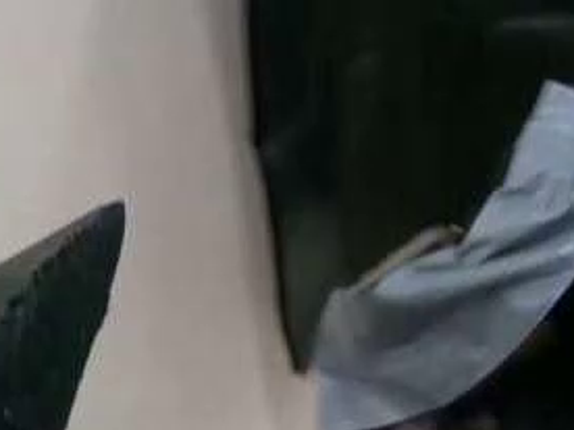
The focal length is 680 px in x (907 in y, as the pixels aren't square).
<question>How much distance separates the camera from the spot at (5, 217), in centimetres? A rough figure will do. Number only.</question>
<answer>38</answer>
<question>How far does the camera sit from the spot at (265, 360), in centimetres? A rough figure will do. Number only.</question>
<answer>47</answer>
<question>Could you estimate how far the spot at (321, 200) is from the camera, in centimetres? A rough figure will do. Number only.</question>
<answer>39</answer>
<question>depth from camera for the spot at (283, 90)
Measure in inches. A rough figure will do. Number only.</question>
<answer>14</answer>
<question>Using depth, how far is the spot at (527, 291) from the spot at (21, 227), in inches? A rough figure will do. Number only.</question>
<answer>11</answer>
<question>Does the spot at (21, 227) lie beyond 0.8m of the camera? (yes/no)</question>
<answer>no</answer>
